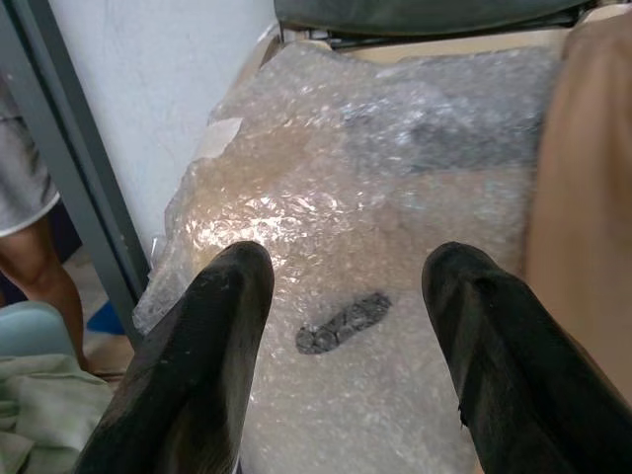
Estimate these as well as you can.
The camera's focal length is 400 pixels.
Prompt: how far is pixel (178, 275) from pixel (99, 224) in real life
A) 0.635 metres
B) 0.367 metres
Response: A

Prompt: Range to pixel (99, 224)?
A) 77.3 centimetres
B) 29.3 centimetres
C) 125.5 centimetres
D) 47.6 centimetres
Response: A

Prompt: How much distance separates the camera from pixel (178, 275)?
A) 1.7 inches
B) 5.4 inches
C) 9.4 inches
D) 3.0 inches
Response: C

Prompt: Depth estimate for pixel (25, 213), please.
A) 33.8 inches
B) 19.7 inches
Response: A

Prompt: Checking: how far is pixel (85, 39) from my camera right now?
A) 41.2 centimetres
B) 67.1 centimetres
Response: B

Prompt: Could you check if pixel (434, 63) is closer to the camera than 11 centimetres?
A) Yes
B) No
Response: B

